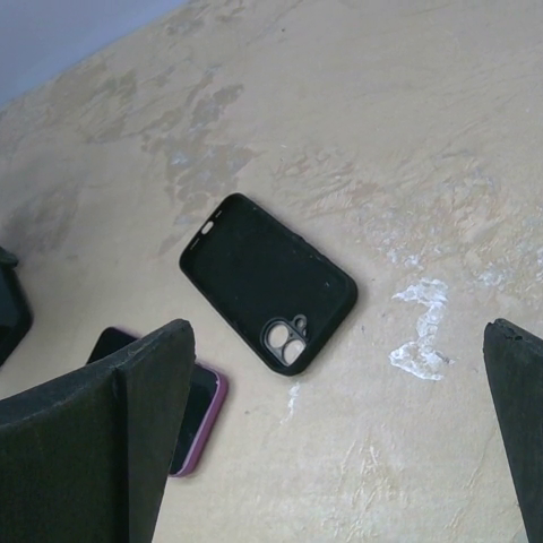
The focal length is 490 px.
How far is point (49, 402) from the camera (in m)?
0.085
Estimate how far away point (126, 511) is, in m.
0.103
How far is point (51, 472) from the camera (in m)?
0.077
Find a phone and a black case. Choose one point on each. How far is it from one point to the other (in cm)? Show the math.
Phone: at (209, 384), depth ≈ 32.1 cm
Black case: at (263, 276), depth ≈ 34.1 cm
Gap in the image plane ≈ 7.7 cm
Depth gap = 34.1 - 32.1 = 2.0 cm
Distance = √(gap in the image plane² + depth gap²) = √(7.7² + 2.0²) = 8.0 cm
